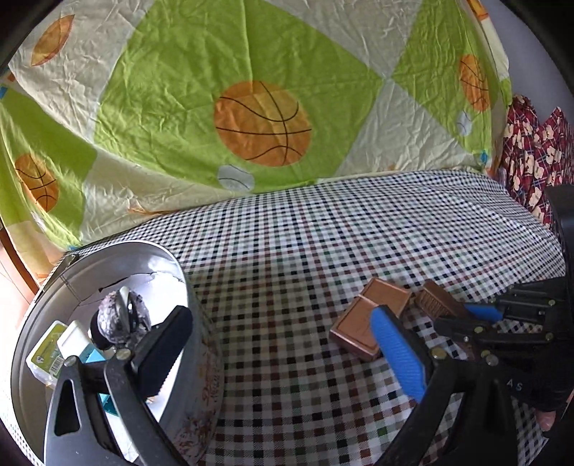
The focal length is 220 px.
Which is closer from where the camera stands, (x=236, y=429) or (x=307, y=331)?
(x=236, y=429)

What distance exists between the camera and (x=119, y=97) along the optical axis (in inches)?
8.66

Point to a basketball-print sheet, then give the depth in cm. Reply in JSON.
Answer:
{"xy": [262, 122], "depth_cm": 31.2}

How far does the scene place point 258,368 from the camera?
0.499 ft

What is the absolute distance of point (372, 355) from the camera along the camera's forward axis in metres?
0.13

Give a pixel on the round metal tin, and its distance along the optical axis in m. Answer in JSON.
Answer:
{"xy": [201, 358], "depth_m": 0.117}

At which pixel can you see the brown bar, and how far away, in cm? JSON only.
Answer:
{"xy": [436, 303], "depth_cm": 14.4}

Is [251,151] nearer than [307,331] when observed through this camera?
No

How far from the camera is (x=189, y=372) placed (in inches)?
3.84

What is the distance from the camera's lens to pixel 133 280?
0.23m

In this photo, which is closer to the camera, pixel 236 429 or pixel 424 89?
pixel 236 429

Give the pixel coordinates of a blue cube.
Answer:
(95, 357)

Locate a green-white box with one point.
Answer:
(47,350)

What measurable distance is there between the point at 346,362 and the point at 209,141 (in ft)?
1.15

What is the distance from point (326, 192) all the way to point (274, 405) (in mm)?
343

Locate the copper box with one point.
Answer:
[366, 319]

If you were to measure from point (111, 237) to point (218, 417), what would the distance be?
1.426 feet

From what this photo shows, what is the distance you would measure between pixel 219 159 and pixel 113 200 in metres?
0.24

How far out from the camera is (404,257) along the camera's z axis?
227 mm

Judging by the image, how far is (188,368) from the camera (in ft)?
0.32

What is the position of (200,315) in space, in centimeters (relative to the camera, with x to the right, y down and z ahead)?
(-5.6, 4.9, 13.9)

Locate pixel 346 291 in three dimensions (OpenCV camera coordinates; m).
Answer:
(0.064, 0.045, 0.204)

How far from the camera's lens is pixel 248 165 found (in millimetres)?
363
